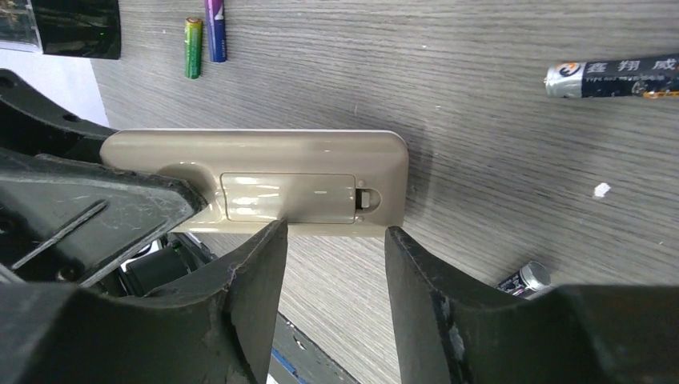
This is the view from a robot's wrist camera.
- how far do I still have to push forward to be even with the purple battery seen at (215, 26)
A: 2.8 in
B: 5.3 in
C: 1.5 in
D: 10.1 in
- B
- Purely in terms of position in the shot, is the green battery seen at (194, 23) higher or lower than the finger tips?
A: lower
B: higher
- B
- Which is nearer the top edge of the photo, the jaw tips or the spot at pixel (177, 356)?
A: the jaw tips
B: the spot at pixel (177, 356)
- A
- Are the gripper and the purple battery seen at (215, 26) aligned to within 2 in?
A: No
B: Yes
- A
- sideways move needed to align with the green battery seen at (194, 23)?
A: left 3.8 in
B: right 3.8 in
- A
